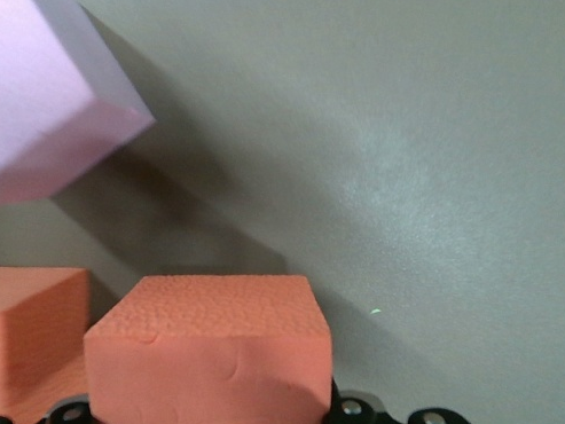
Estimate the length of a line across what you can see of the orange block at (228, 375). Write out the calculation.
Actual size ≈ 6.1 cm
Opposite edges: (88, 375), (331, 375)
Apparent size = 331 - 88 = 243 px
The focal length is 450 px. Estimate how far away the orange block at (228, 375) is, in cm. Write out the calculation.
Depth = focal length · actual size / apparent size = 450 · 6.1 / 243 = 11.3 cm
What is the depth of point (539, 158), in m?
0.172
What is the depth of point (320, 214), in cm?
18.1
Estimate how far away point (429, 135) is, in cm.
17.5
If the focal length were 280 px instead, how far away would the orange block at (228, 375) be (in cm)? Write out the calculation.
Depth = focal length · actual size / apparent size = 280 · 6.1 / 243 = 7.0 cm
